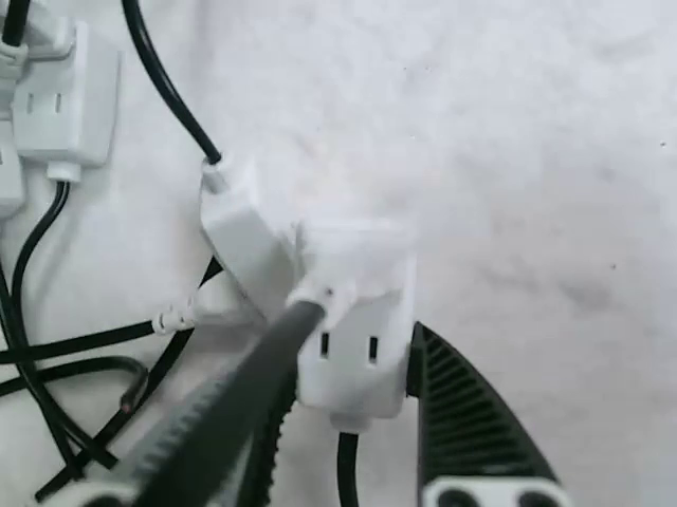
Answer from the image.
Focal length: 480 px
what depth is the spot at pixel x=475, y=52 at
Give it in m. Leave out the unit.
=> 0.167
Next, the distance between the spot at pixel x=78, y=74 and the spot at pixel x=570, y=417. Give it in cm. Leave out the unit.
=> 20.6
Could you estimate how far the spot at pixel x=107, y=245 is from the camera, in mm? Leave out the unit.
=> 186
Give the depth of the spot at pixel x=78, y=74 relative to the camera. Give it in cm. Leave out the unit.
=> 17.2
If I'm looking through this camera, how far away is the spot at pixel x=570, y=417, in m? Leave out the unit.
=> 0.155
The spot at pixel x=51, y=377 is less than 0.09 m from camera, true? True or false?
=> False.
